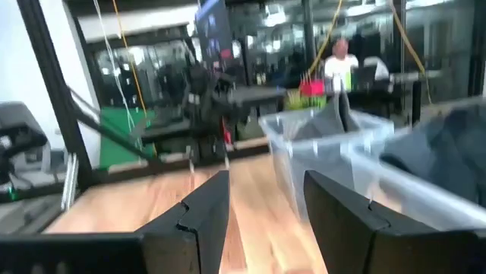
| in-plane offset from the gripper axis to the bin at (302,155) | right: 2.9 inches / down: 4.0 inches |
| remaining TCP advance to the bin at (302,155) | 9.7 inches |
